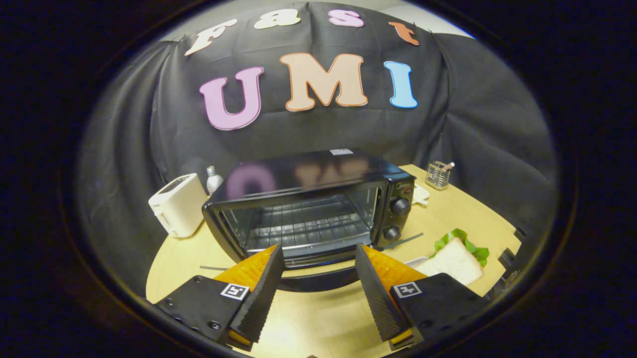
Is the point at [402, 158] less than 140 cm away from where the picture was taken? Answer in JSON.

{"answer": true}

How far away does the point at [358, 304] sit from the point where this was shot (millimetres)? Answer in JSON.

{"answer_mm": 198}

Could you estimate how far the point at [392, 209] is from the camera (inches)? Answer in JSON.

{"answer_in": 9.9}

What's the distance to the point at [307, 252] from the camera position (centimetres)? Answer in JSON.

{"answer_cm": 28.4}

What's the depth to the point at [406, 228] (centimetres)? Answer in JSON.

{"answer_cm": 37.3}

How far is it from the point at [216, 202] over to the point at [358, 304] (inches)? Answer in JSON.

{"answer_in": 11.4}

